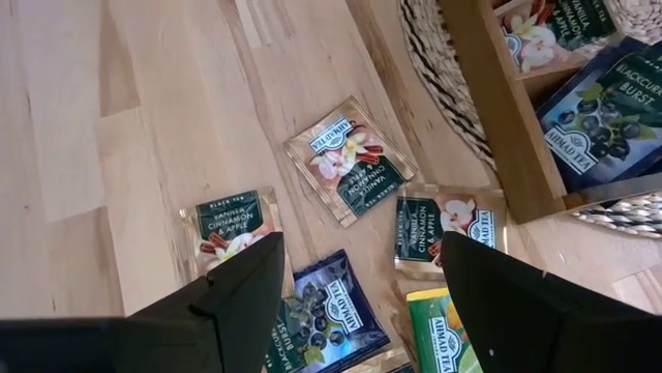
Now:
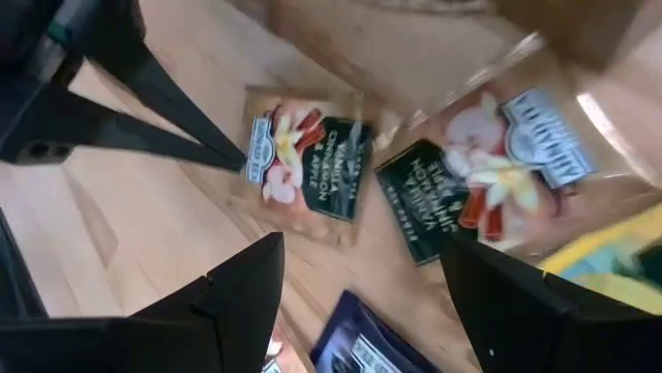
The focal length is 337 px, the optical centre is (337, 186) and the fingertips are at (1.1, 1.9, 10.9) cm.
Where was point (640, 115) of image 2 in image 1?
[519, 250]
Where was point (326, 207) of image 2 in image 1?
[347, 198]
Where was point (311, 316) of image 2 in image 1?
[303, 250]
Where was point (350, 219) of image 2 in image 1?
[358, 215]
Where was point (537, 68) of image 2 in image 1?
[496, 204]
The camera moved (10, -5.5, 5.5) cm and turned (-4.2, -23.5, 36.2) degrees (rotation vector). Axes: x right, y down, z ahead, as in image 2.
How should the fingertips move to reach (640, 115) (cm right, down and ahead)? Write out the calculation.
In image 1: (519, 250)
Lens distortion: small
Without the rotation = (519, 250) rotated by (4.2, 23.5, -36.2) degrees = (753, 22)
Shift in x = 753 - 640 = 113 px
Pixels from centre = 753 - 337 = 416 px
Depth = (focal length × move right - pixels from centre × move ahead) / shift = (337 × 10 - 416 × 5.5) / 113 = (3370 - 2288) / 113 = 1082 / 113 = 9.6 cm
Right of the camera = (x - centre x) × depth / focal length = (640 - 337) × 9.6 / 337 = 8.6 cm
Down from the camera = (y - centre y) × depth / focal length = (115 - 186) × 9.6 / 337 = -2.0 cm
From the fingertips = (right, down, depth) - fingertips = (8.6, -2.0, 9.6) - (1.1, 1.9, 10.9) = (7.5, -3.9, -1.3) cm
Between the fingers? no
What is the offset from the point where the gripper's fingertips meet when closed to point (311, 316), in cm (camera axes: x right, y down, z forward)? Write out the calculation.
In image 1: (303, 250)
Lens distortion: small
Without the rotation = (303, 250) rotated by (4.2, 23.5, -36.2) degrees = (475, 193)
Shift in x = 475 - 311 = 164 px
Pixels from centre = 475 - 337 = 138 px
Depth = (focal length × move right - pixels from centre × move ahead) / shift = (337 × 10 - 138 × 5.5) / 164 = (3370 - 759) / 164 = 2611 / 164 = 15.9 cm
Right of the camera = (x - centre x) × depth / focal length = (311 - 337) × 15.9 / 337 = -1.2 cm
Down from the camera = (y - centre y) × depth / focal length = (316 - 186) × 15.9 / 337 = 6.1 cm
From the fingertips = (right, down, depth) - fingertips = (-1.2, 6.1, 15.9) - (1.1, 1.9, 10.9) = (-2.3, 4.2, 5.0) cm
Between the fingers? no
